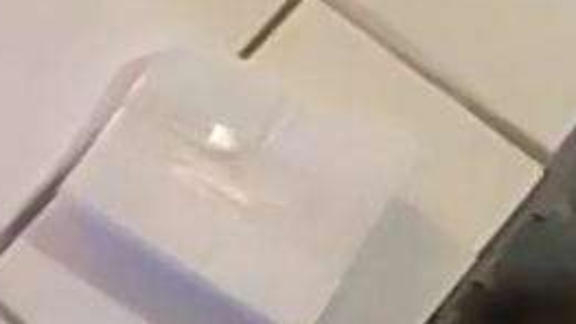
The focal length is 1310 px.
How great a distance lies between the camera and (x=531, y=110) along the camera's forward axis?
38.36 inches

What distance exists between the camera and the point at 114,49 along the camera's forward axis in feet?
3.086

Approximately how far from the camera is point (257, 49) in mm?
984

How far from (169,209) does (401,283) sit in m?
0.146

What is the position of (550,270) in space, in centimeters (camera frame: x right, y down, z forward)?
(28.9, 12.0, 146.4)

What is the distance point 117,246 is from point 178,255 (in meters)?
0.037

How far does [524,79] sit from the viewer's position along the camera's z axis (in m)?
0.985

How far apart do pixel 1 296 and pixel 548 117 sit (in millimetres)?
427

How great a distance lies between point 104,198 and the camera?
0.765 meters

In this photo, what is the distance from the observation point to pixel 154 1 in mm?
978

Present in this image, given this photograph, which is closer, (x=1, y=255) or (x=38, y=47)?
(x=1, y=255)

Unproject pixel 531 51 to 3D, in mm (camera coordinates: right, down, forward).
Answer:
(180, -82, 991)

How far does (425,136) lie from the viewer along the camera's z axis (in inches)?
38.62

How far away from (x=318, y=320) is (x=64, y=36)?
30.5 centimetres

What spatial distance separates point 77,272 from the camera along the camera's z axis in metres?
0.767

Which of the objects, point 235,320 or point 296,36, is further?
point 296,36

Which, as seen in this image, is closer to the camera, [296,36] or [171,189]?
[171,189]

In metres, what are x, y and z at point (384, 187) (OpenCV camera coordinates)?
(0.057, 0.015, 0.789)

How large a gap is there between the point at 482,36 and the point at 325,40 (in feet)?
0.387

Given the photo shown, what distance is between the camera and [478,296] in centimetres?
140.9

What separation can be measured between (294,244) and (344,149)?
0.065m
